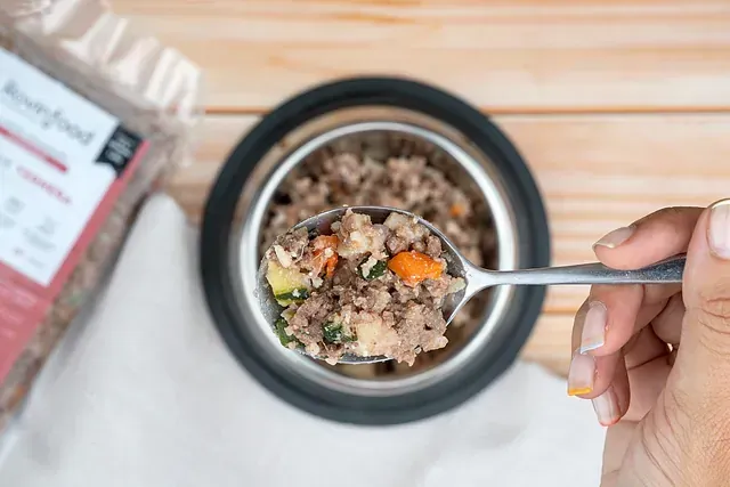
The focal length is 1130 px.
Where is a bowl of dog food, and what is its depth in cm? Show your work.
Position in the image: (391, 173)
Edges: (313, 91), (453, 406)
Size in pixels = sqrt((453 - 313)**2 + (406 - 91)**2) = 345 px
True size ~ 13.7 cm
Depth = focal length * true size / size in pixels = 1130 * 13.7 / 345 = 44.9 cm
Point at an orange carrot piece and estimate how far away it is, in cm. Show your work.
Position in the image: (415, 267)
Edges: (388, 264), (443, 270)
Size in pixels = sqrt((443 - 388)**2 + (270 - 264)**2) = 55 px
True size ~ 1.8 cm
Depth = focal length * true size / size in pixels = 1130 * 1.8 / 55 = 37.0 cm
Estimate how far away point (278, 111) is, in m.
0.452
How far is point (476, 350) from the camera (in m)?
0.445
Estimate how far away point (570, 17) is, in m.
0.465
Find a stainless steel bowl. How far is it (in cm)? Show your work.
Position in the image: (370, 138)
Edges: (246, 364), (489, 124)
Size in pixels = sqrt((489 - 246)**2 + (364 - 124)**2) = 342 px
True size ~ 13.5 cm
Depth = focal length * true size / size in pixels = 1130 * 13.5 / 342 = 44.6 cm
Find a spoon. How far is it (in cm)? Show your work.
Position in the image: (475, 272)
Edges: (259, 268), (680, 275)
Size in pixels = sqrt((680 - 259)**2 + (275 - 268)**2) = 421 px
True size ~ 14.1 cm
Depth = focal length * true size / size in pixels = 1130 * 14.1 / 421 = 37.8 cm
